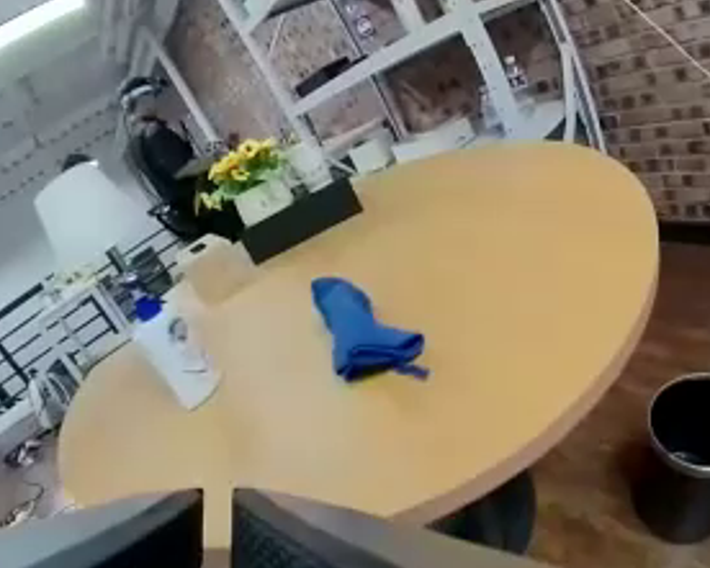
1. How far is the spot at (114, 217) from me, looking through this camera?
A) 2348 mm B) 4634 mm C) 1189 mm D) 602 mm
D) 602 mm
2. Tell me how far into the scene the cloth at (366, 330) sits, measured from the camera.
A) 541 mm B) 216 mm C) 342 mm D) 856 mm
C) 342 mm
3. What distance is there between the spot at (165, 343) and the cloth at (366, 330)?
A) 458 mm B) 312 mm C) 212 mm
C) 212 mm
4. How far is the spot at (487, 440) from where the picture was taken?
A) 140 mm B) 244 mm C) 427 mm
B) 244 mm
5. what depth is the spot at (189, 427) at
A) 374 mm B) 1712 mm C) 800 mm
A) 374 mm
6. Distance from camera: which is greater, the spot at (1, 42) or the spot at (317, 245)?
A) the spot at (1, 42) B) the spot at (317, 245)
A) the spot at (1, 42)
7. is the spot at (165, 343) behind the spot at (299, 260) depth-wise
A) No B) Yes
A) No
